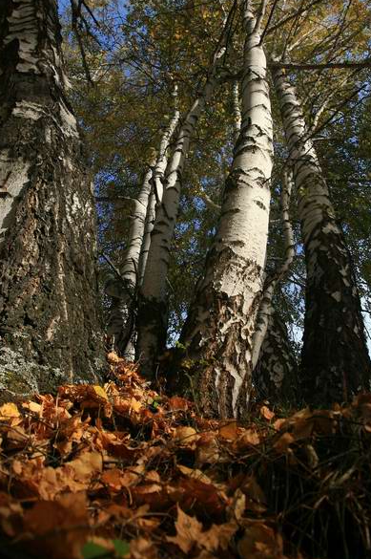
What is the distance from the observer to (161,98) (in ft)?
23.4

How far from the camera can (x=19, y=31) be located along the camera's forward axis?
2.91 m

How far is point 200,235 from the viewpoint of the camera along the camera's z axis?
30.4 ft

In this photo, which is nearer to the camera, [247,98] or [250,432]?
[250,432]

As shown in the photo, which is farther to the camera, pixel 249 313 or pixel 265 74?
pixel 265 74

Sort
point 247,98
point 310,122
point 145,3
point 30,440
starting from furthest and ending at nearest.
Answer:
point 145,3, point 310,122, point 247,98, point 30,440

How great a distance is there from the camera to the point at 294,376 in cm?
477

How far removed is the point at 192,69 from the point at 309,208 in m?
4.22

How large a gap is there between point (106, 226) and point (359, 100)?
570 centimetres

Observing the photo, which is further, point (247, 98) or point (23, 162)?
point (247, 98)

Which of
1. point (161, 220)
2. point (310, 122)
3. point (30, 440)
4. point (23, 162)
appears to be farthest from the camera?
point (310, 122)

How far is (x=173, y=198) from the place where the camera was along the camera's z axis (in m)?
4.49

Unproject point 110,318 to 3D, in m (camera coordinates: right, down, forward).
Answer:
(-0.78, 0.37, 4.27)

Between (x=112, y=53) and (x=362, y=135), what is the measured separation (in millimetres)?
5680

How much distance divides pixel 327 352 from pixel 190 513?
263 cm

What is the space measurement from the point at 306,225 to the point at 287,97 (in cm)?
219

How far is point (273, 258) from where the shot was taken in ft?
23.2

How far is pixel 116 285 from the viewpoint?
4.59 metres

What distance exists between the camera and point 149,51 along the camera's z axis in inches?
282

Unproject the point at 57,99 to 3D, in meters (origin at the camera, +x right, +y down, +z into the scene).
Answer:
(-0.88, -1.24, 2.64)

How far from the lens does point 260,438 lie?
1.53 metres

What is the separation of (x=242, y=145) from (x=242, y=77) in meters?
1.18

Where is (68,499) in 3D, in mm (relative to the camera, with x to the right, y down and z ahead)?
(-226, 412, 844)
